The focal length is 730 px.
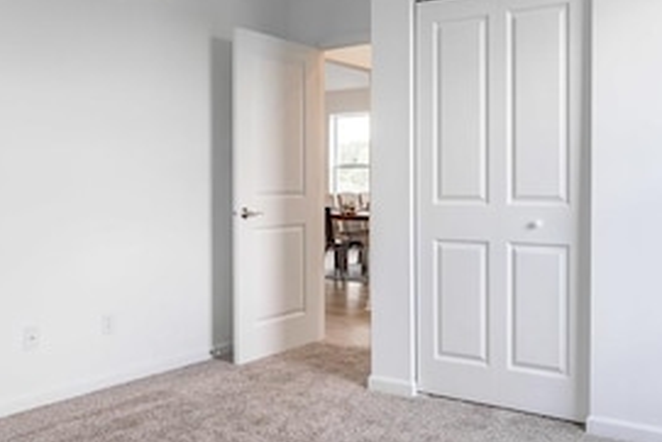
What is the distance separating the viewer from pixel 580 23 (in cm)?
314

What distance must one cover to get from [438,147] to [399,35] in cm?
60

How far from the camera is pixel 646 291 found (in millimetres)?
2904

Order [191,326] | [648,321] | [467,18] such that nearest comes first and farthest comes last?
1. [648,321]
2. [467,18]
3. [191,326]

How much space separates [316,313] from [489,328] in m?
1.81

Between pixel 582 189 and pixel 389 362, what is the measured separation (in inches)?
52.2

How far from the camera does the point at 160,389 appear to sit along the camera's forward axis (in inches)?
153

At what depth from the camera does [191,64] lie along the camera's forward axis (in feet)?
14.7

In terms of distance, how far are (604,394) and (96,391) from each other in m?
2.53

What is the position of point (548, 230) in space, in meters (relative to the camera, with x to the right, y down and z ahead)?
(0.98, 0.05, 3.24)

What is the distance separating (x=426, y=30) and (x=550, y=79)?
2.28ft

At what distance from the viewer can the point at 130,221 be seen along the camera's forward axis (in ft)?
13.6

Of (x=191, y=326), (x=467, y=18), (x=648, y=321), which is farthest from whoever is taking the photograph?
(x=191, y=326)

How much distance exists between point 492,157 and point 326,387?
149 cm

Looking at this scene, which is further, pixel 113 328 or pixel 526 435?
pixel 113 328

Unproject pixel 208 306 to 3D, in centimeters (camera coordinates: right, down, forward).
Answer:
(-74, 54, 459)

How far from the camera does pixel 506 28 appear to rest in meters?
3.35

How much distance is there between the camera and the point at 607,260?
3000 mm

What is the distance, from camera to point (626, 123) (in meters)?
2.95

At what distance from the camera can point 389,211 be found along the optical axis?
371 cm

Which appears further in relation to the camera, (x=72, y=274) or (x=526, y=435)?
(x=72, y=274)

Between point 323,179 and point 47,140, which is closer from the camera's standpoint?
point 47,140

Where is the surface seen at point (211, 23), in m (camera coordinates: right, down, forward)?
(-0.71, -1.19, 4.60)
